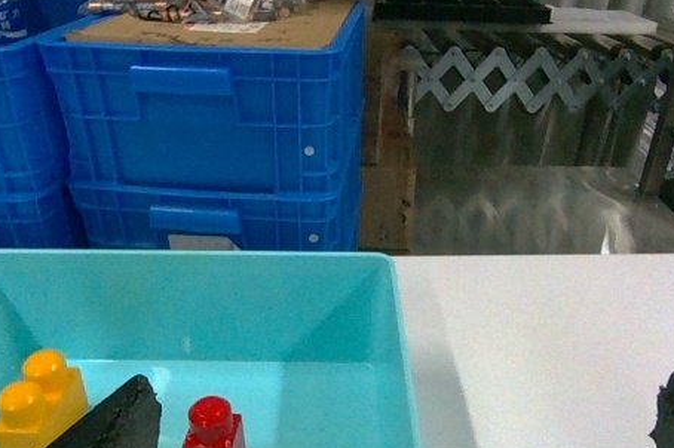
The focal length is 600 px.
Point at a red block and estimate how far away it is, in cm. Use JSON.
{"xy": [214, 444], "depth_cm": 35.7}
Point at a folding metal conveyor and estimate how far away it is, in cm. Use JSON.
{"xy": [529, 74], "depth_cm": 150.3}
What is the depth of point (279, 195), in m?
0.657
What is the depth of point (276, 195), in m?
0.658
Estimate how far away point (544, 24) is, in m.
1.567
